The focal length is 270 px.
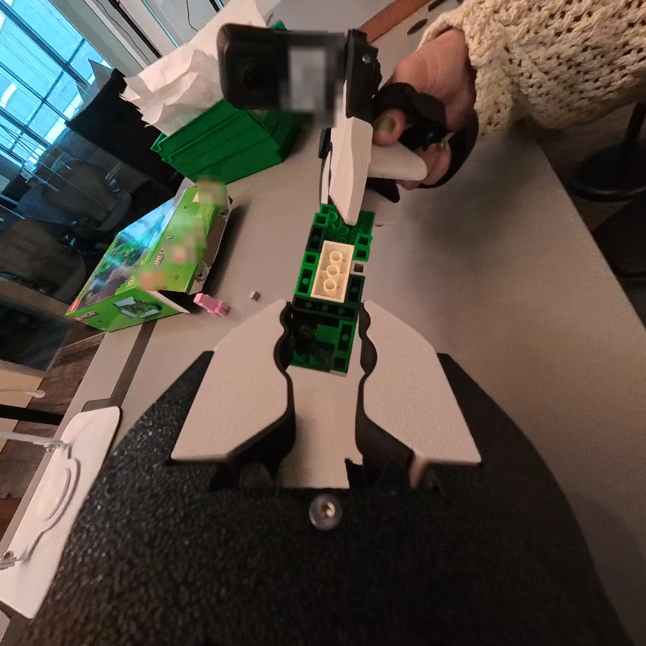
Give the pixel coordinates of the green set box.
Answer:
[153,265]

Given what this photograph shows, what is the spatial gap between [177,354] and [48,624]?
0.392 metres

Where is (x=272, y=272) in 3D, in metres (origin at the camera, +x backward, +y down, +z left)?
(-0.366, -0.068, 0.068)

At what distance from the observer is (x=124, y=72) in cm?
313.9

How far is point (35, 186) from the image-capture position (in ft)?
9.233

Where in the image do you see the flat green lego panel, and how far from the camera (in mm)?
[306, 282], 135 mm

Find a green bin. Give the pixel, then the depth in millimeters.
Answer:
(223,143), 505 millimeters

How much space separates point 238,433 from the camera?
6.7 centimetres

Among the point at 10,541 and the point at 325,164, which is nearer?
the point at 325,164

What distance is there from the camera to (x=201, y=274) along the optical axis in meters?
0.412

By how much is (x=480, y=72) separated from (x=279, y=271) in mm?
261

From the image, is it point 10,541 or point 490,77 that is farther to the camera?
point 10,541

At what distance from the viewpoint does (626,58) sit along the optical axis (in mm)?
175

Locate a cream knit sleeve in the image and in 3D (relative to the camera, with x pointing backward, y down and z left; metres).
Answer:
(559, 52), at (-0.177, -0.176, -0.154)

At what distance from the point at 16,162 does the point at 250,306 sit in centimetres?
666.6

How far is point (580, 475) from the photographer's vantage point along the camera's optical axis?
141 mm

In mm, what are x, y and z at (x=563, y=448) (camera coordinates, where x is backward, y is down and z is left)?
(-149, 69, -132)

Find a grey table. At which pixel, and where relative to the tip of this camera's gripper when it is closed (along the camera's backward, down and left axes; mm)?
(489, 280), offset (-68, -25, -130)

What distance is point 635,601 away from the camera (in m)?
0.116

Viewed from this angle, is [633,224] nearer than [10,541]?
Yes

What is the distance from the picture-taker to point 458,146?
201 mm

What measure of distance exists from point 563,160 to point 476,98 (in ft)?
4.046
